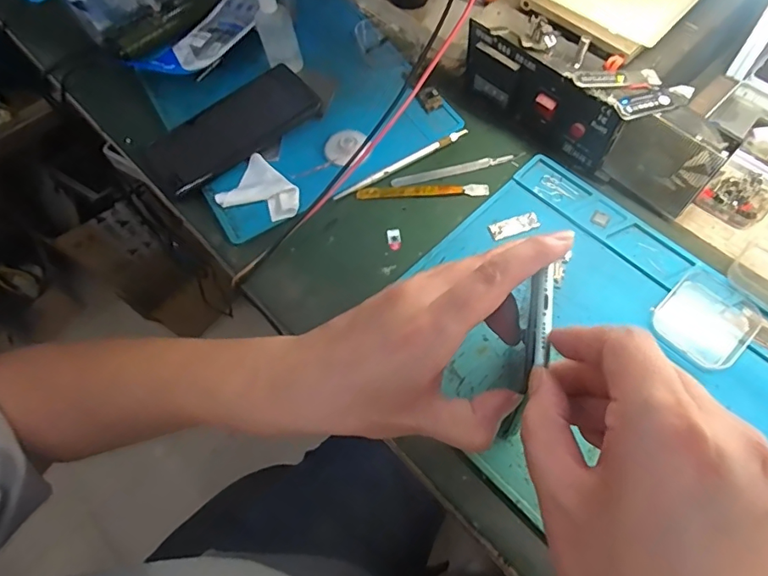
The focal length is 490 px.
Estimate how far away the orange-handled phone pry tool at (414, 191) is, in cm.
45.3
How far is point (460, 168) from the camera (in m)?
0.464
